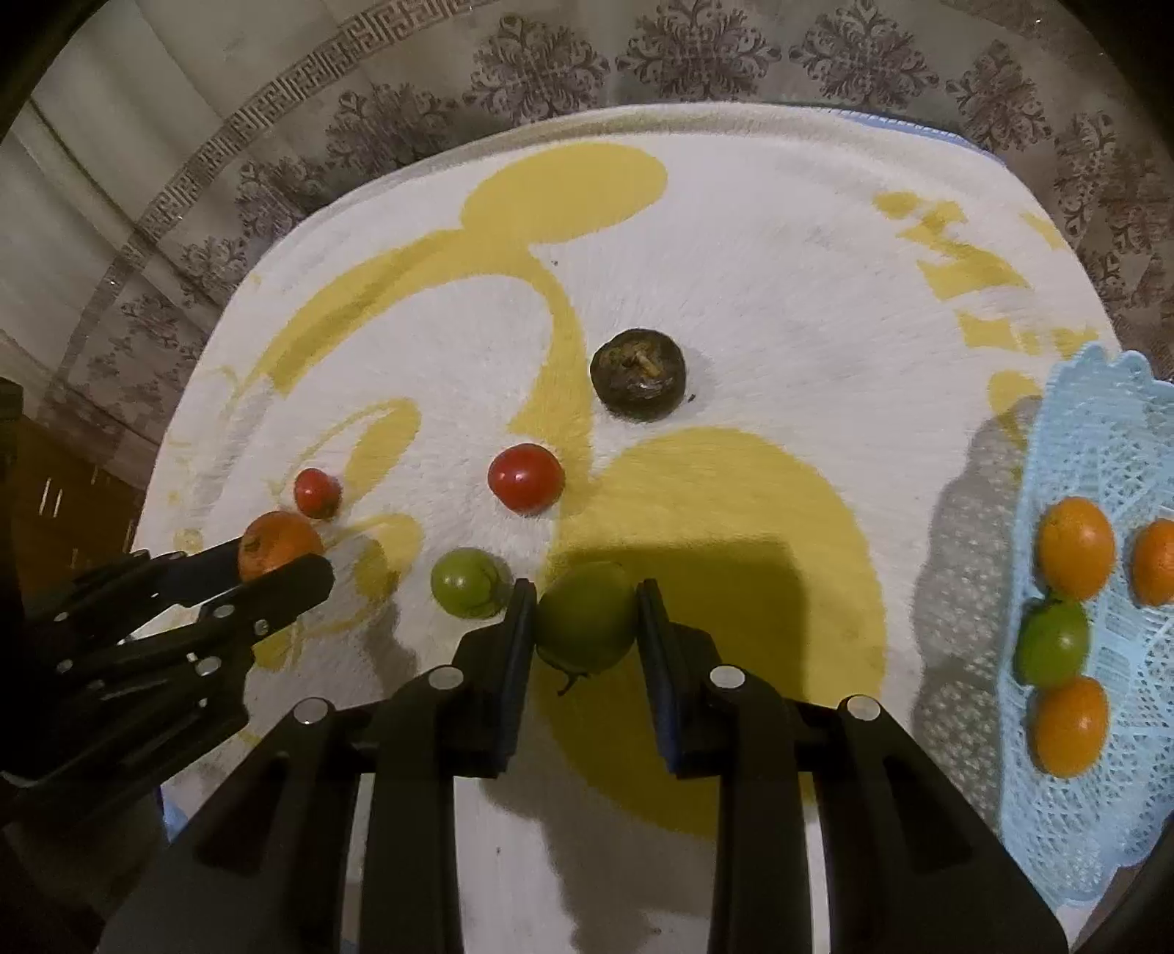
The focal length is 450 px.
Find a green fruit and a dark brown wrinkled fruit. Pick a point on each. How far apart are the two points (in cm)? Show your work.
Green fruit: at (470, 584), depth ~ 15.7 cm
Dark brown wrinkled fruit: at (637, 372), depth ~ 16.9 cm
Difference across the image ~ 10.1 cm
Depth difference = 16.9 - 15.7 = 1.2 cm
Straight-line distance = sqrt(difference across the image**2 + depth difference**2) = sqrt(10.1**2 + 1.2**2) = 10.2 cm
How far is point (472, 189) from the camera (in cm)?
29.2
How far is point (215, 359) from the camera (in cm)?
33.0
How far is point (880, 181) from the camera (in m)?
0.180
